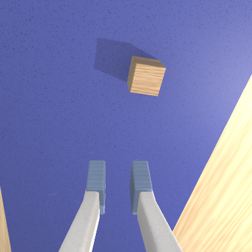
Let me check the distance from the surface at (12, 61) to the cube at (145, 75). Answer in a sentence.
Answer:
I'd say 12.9 cm.
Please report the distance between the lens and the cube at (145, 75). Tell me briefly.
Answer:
Depth: 19.4 cm.
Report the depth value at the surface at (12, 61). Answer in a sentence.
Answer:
It's 20.1 cm away.
